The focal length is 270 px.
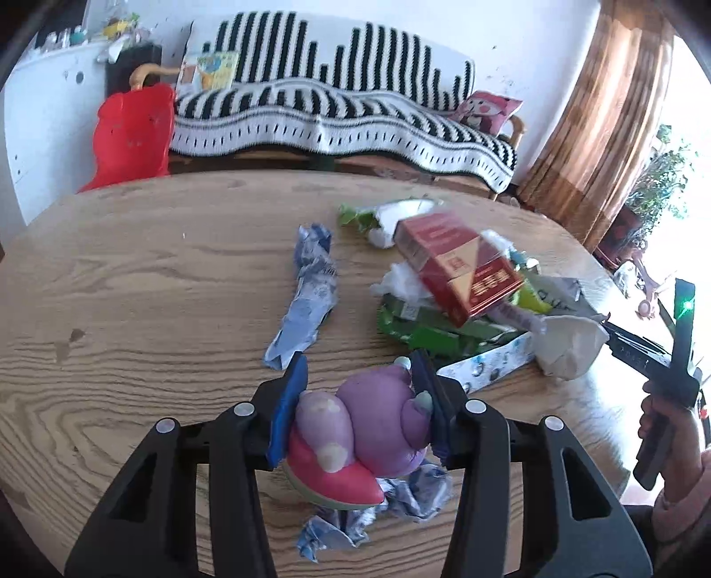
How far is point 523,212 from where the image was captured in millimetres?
506

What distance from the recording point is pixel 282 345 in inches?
6.90

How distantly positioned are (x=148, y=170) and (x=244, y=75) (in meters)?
0.73

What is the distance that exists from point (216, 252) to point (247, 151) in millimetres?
749

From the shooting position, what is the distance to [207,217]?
0.27m

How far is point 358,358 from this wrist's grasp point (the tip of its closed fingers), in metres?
0.06

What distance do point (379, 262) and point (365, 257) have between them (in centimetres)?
1.5

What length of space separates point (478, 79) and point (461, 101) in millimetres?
375

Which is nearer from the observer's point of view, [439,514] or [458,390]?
[458,390]

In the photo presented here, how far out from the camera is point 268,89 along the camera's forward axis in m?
0.78

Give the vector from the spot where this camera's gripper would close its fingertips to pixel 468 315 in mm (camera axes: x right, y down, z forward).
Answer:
(69, -18, 27)

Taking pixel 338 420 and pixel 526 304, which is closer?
pixel 338 420

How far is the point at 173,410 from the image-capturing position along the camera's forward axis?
132 mm

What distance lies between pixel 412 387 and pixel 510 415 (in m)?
0.14

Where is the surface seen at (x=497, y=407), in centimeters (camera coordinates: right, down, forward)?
(11.3, 9.5, 18.2)

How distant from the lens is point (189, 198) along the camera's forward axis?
28.8 centimetres

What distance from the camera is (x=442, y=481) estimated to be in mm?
118

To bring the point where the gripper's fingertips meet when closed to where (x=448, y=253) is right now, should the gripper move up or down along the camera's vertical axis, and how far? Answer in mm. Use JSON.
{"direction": "up", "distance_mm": 59}

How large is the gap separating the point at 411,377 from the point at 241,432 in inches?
2.69

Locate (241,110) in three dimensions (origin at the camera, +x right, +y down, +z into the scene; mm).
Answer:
(-378, -583, 701)

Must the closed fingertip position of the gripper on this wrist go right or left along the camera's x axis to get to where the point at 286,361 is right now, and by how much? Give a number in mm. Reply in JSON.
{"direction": "left", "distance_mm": 46}

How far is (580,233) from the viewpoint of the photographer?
5.029 ft

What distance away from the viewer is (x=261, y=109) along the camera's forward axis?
2.350ft

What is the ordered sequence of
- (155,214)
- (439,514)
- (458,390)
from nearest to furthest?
(458,390) → (439,514) → (155,214)

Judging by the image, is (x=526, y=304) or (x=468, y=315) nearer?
(x=468, y=315)

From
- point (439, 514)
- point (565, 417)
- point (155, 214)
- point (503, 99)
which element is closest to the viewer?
point (439, 514)

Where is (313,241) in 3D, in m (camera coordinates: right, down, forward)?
(-0.035, -0.038, 0.221)
